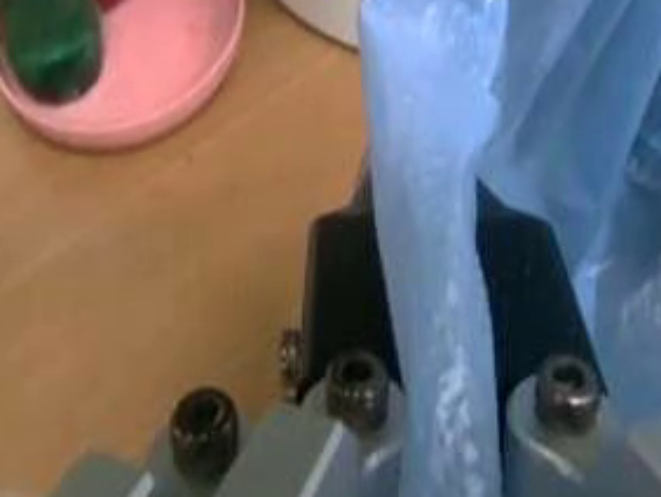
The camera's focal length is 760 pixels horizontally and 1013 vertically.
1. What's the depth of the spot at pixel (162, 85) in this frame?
~25 inches
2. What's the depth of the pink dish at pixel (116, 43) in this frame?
~26 inches
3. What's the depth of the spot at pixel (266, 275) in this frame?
~22 inches
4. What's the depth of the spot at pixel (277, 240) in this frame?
~23 inches
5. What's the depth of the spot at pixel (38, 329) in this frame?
~21 inches
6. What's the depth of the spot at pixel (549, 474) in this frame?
~3 inches
